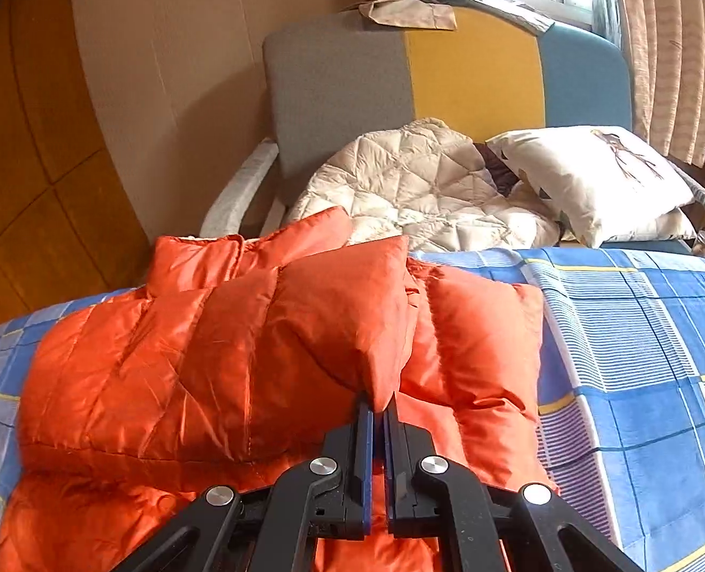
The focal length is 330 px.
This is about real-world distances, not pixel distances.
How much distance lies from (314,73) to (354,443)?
89.7 centimetres

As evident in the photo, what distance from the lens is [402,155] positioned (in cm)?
66.5

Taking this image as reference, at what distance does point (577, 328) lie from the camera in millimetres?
239

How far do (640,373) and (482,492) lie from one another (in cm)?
26.0

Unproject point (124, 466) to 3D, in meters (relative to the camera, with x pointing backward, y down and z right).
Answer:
(-0.138, 0.100, -0.138)

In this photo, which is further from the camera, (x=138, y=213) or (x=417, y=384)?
(x=138, y=213)

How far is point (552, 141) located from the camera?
1.761 feet

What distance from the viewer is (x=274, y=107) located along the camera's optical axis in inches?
30.94

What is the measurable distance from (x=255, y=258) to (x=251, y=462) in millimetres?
201

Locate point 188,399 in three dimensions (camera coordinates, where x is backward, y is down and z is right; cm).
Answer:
(-15.2, 5.7, -8.8)

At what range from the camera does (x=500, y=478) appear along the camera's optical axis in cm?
13.2

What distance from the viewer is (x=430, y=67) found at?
2.310ft

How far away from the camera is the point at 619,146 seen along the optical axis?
520mm

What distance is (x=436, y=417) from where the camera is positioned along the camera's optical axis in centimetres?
16.6

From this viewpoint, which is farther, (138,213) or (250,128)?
(138,213)

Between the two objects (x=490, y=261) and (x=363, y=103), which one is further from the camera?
(x=363, y=103)

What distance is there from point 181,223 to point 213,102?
0.621m
